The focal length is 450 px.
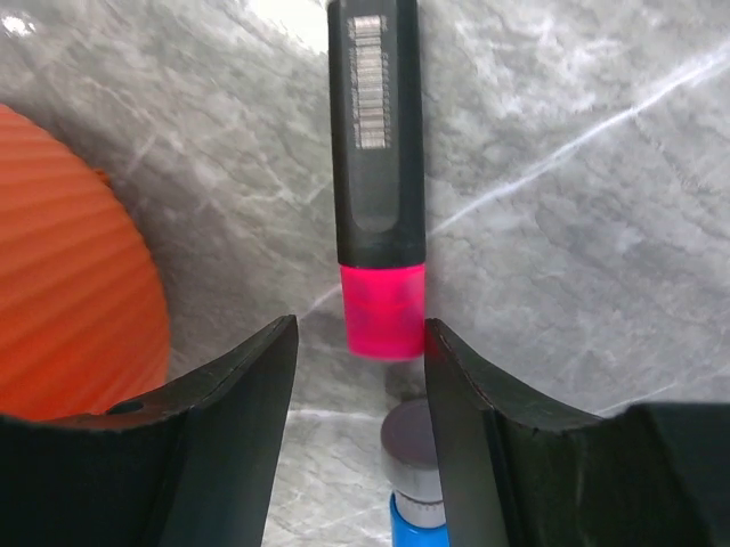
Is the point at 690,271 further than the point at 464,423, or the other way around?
the point at 690,271

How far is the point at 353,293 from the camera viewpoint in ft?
0.46

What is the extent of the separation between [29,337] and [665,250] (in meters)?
0.17

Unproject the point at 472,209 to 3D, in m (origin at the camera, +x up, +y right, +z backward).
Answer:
(0.020, 0.032, -0.142)

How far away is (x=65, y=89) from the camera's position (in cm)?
13.8

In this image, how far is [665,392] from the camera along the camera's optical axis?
162mm

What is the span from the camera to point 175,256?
0.16 metres

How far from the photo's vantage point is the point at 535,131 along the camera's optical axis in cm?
13.2

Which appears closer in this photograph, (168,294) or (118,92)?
(118,92)

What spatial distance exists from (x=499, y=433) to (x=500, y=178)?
0.10 m

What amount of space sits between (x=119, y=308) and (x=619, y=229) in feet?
0.49

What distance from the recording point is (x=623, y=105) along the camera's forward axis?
5.04 inches

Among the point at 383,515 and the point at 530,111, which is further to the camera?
the point at 383,515

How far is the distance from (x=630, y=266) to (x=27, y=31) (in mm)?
200

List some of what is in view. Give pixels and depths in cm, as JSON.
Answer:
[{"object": "pot", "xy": [70, 296], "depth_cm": 10.0}, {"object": "blue marker", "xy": [413, 479], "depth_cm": 14.9}, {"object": "black highlighter", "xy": [378, 171], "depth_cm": 12.5}]

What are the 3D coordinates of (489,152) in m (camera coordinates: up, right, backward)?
(0.036, 0.035, -0.136)

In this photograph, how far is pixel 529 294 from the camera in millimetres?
152

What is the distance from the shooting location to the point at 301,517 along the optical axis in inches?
7.82
